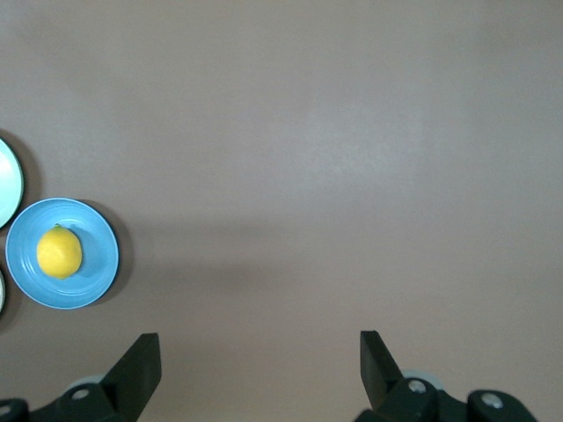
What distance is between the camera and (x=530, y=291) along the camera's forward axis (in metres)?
0.606

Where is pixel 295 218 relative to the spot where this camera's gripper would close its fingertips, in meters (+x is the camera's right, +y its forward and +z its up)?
(0.031, 0.439, 0.049)

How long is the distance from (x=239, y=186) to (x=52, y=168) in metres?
0.339

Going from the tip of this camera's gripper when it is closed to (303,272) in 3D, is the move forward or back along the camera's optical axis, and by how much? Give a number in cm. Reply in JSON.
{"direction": "forward", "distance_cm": 44.8}

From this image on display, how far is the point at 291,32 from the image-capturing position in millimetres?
573

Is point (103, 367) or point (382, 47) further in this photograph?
point (103, 367)

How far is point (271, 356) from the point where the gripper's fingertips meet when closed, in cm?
51.0

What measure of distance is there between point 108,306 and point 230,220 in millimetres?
283

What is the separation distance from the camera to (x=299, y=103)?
58.4 cm

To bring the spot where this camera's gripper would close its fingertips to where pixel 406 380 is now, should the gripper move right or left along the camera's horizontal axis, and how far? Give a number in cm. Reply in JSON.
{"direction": "right", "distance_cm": 5.0}

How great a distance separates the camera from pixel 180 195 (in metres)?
0.604

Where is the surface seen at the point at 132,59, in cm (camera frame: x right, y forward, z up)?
(-26.1, 58.3, 26.5)

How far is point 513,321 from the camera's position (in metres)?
0.612

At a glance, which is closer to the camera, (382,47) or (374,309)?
(382,47)

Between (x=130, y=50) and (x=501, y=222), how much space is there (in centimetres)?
71.4

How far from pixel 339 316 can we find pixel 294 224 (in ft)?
0.615

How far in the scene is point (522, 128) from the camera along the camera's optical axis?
57.8 centimetres

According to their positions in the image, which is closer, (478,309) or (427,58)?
(427,58)

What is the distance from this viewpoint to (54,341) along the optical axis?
25.09 inches

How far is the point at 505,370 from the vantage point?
2.038 feet

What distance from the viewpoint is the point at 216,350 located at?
631 millimetres

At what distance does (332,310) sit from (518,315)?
33.6 centimetres

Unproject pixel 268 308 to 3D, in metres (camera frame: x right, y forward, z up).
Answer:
(-0.027, 0.620, -0.175)

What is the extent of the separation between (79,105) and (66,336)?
16.85 inches

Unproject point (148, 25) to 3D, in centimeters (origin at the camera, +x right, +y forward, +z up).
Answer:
(-23.2, 57.8, 32.0)
